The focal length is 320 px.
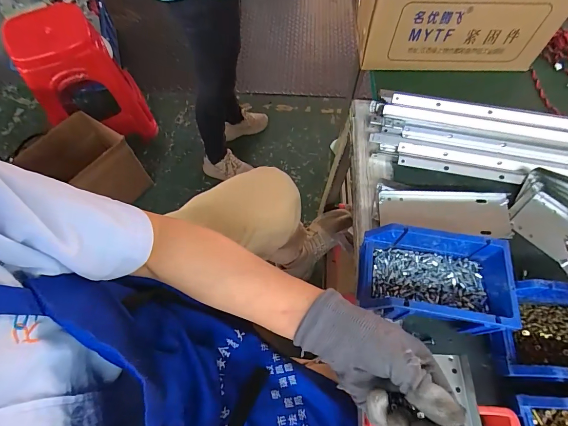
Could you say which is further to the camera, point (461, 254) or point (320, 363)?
point (320, 363)

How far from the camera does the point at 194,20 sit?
80.3 centimetres

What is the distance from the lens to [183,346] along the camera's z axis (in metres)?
0.447

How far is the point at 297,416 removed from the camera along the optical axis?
1.586 ft

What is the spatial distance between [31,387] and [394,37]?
28.95 inches

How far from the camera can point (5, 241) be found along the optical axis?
0.667 feet

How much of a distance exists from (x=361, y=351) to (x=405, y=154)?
33.2 cm

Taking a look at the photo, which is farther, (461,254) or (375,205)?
(375,205)

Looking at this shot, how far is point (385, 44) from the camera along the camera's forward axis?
0.657 m

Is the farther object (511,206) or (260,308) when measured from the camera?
(511,206)

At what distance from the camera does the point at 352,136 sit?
1.777 ft

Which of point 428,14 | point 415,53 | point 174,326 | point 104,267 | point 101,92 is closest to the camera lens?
point 104,267

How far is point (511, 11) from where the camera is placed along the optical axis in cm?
59.0

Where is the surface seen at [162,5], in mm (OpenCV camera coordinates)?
(-650, -1106, 1726)

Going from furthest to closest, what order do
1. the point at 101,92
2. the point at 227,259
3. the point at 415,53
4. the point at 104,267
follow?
the point at 101,92 > the point at 415,53 > the point at 227,259 > the point at 104,267

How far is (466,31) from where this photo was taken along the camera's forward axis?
62.1 centimetres

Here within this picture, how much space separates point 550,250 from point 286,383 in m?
0.433

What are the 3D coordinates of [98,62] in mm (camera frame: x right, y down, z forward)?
(-687, -557, 1199)

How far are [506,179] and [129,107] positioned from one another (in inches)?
53.63

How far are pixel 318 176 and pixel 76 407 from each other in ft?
4.104

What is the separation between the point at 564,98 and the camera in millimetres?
696

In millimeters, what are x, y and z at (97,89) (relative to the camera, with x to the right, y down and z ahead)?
(-893, -590, 1551)

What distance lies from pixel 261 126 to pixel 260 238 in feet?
3.426
